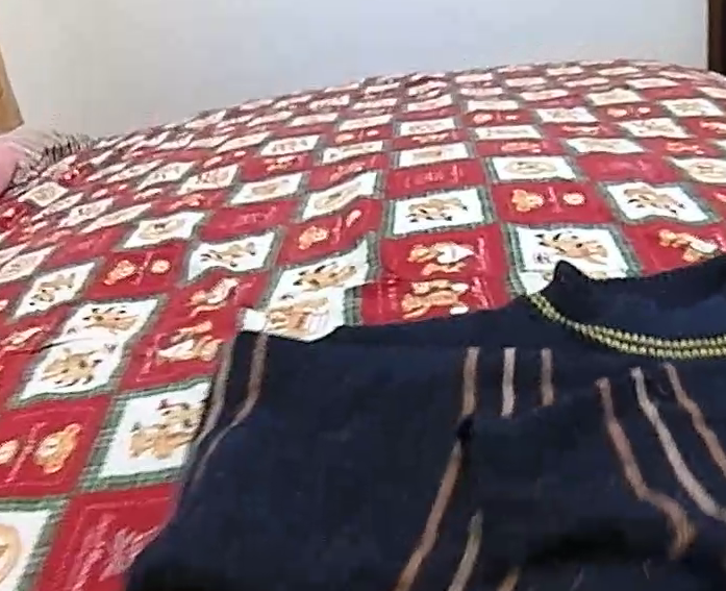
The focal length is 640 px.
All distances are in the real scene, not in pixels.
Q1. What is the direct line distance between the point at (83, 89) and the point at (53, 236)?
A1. about 1.438m

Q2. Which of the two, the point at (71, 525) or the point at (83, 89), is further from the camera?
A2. the point at (83, 89)

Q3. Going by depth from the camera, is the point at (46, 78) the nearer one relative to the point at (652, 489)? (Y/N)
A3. N

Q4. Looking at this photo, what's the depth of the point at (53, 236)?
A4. about 0.739m

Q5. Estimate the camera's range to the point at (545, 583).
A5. about 0.178m

